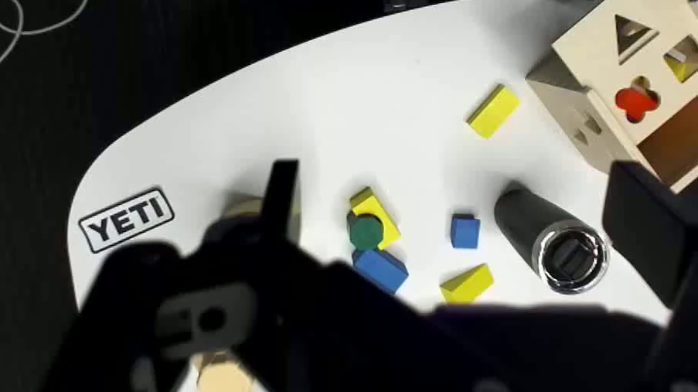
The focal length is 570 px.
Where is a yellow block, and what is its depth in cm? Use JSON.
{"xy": [502, 102], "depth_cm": 62.6}
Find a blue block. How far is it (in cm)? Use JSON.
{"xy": [379, 267], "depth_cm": 65.7}
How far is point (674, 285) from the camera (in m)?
0.129
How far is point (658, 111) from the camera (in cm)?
56.6
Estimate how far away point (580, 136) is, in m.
0.615
